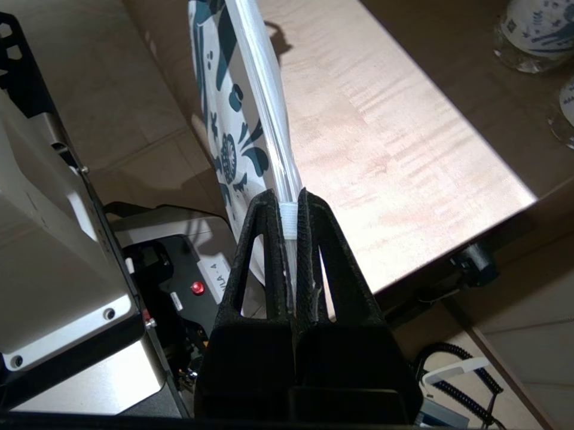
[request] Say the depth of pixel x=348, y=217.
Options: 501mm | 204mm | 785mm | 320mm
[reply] 320mm
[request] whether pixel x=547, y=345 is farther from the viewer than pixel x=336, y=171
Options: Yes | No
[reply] Yes
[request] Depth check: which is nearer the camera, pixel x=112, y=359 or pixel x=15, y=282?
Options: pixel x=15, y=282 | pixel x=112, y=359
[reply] pixel x=15, y=282
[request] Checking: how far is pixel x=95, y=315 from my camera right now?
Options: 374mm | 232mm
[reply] 374mm
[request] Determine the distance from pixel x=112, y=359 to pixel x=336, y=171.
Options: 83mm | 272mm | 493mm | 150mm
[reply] 272mm
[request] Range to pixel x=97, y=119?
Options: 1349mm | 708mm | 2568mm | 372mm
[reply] 1349mm
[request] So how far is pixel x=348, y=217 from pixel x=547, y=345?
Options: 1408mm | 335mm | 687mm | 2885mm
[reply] 687mm
